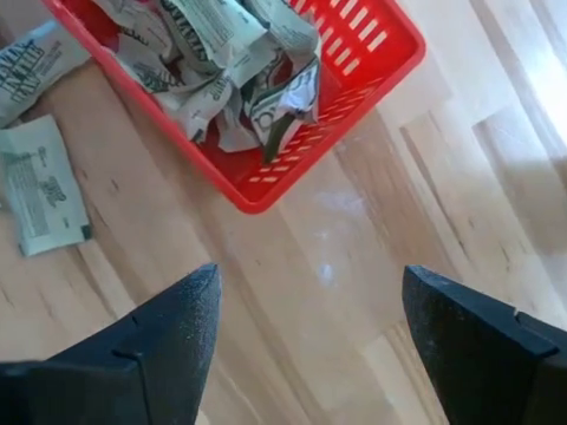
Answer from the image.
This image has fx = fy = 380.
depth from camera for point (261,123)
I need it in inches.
It's roughly 7.6 in from the lens.
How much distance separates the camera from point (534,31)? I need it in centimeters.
26.0 cm.
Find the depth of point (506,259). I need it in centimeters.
Estimated at 24.5 cm.
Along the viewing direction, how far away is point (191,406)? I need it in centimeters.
It's 8.3 cm away.
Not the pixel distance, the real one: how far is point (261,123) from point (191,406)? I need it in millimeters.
About 140 mm, straight-line.
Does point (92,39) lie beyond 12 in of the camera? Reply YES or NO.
NO
